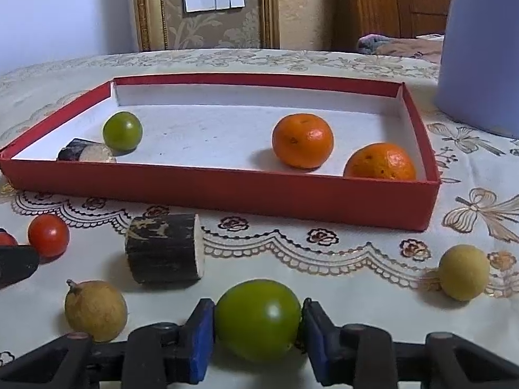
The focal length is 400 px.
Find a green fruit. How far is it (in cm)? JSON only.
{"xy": [258, 320], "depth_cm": 13.0}
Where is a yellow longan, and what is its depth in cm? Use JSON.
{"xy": [464, 272], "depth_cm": 17.0}
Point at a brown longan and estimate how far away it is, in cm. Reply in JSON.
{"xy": [95, 309], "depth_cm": 15.7}
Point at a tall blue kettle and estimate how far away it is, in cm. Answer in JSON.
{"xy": [509, 26], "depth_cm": 30.0}
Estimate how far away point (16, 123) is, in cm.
43.7
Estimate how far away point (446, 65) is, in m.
0.387
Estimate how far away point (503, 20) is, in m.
0.301
